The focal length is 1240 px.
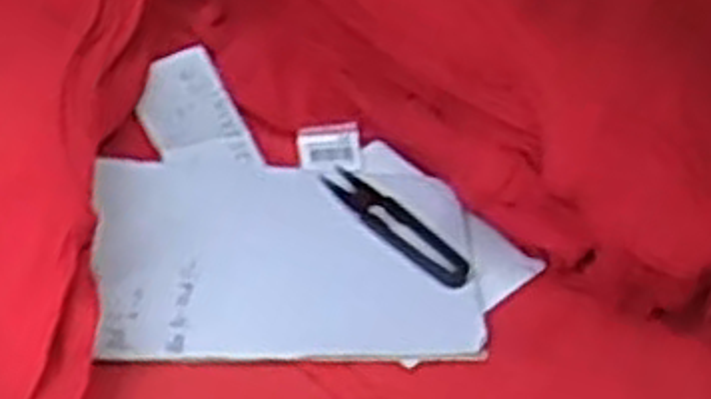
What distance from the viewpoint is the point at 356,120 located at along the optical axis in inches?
27.56

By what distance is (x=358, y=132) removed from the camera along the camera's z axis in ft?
2.283

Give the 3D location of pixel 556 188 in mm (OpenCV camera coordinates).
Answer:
(98, -5, 602)

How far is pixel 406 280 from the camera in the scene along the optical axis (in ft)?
2.040

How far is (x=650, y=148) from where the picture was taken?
24.23 inches

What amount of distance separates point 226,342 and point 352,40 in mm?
199

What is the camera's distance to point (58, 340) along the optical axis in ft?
1.727

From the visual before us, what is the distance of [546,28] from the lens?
0.667 meters

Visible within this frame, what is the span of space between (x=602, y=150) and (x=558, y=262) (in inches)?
2.46

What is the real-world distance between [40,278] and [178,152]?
6.44 inches

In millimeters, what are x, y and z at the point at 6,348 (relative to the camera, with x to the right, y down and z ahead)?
(-141, 61, 508)

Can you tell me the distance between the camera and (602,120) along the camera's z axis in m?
0.620

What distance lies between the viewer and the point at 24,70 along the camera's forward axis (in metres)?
0.607

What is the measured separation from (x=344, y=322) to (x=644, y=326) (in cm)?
14.9

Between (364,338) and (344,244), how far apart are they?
2.34 inches

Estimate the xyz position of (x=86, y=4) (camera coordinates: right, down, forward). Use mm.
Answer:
(-147, -107, 689)

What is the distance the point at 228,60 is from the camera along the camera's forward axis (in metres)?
0.747
